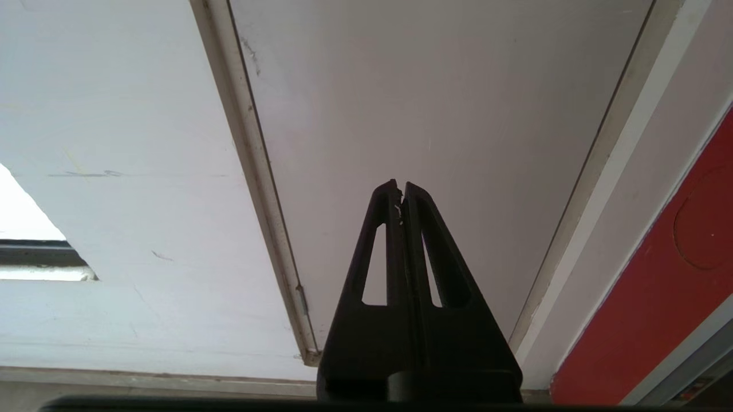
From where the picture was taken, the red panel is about 55 cm away.
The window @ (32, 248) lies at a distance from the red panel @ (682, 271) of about 131 cm.
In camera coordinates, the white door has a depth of 54 cm.
